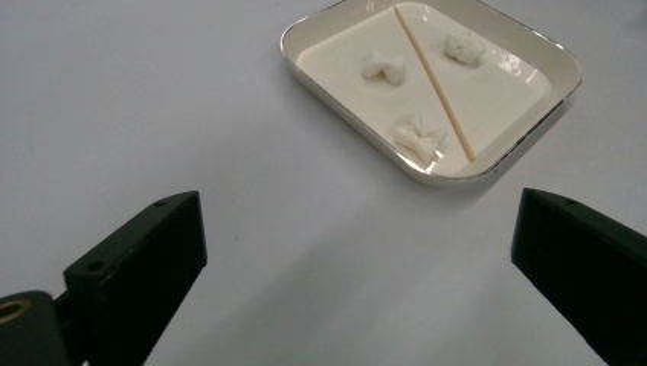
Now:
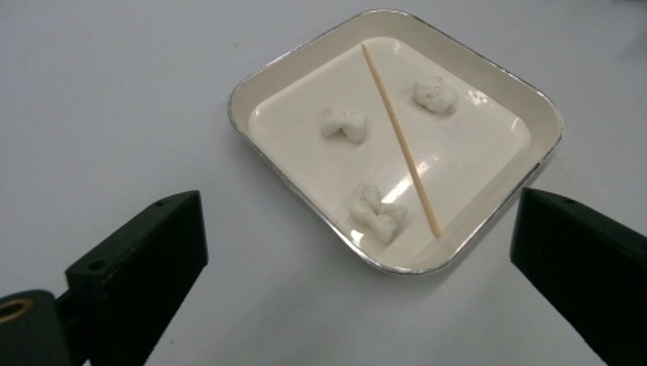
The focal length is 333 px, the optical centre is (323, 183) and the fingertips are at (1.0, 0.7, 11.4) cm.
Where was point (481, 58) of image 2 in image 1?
[505, 17]
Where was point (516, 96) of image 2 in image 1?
[537, 51]
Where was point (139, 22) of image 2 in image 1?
out of view
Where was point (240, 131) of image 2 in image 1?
[295, 63]
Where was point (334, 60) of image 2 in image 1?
[370, 18]
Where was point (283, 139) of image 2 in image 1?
[328, 79]
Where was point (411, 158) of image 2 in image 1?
[445, 98]
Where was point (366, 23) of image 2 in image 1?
out of view
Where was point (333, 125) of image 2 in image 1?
[375, 66]
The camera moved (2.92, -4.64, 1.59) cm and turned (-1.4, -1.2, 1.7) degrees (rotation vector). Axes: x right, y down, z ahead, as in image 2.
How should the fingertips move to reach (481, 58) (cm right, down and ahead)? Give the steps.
Same point in image 1: (505, 17)
Lens distortion: small
Without the rotation = (505, 17) rotated by (1.4, 1.2, -1.7) degrees = (511, -1)
Disparity in y = -1 - 58 = -59 px
Pixels from centre = -1 - 183 = -184 px
Depth = (focal length * move down - pixels from centre * move ahead) / disparity = (333 * (-4.64) - (-184) * 1.59) / (-59) = (-1545.12 - (-292.56)) / (-59) = -1252.56 / (-59) = 21.2 cm
Right of the camera = (x - centre x) * depth / focal length = (481 - 323) * 21.2 / 333 = 10.1 cm
Down from the camera = (y - centre y) * depth / focal length = (58 - 183) * 21.2 / 333 = -8.0 cm
From the fingertips = (right, down, depth) - fingertips = (10.1, -8.0, 21.2) - (1.0, 0.7, 11.4) = (9.1, -8.7, 9.8) cm
Between the fingers? no
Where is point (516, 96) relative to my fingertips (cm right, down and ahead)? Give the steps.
Same point in image 1: (537, 51)
Lens distortion: small
Without the rotation = (537, 51) rotated by (1.4, 1.2, -1.7) degrees = (545, 33)
Disparity in y = 33 - 96 = -63 px
Pixels from centre = 33 - 183 = -150 px
Depth = (focal length * move down - pixels from centre * move ahead) / disparity = (333 * (-4.64) - (-150) * 1.59) / (-63) = (-1545.12 - (-238.5)) / (-63) = -1306.62 / (-63) = 20.7 cm
Right of the camera: about 12.1 cm
Down from the camera: about -5.5 cm
From the fingertips = (right, down, depth) - fingertips = (12.1, -5.5, 20.7) - (1.0, 0.7, 11.4) = (11.1, -6.2, 9.3) cm
Between the fingers? no
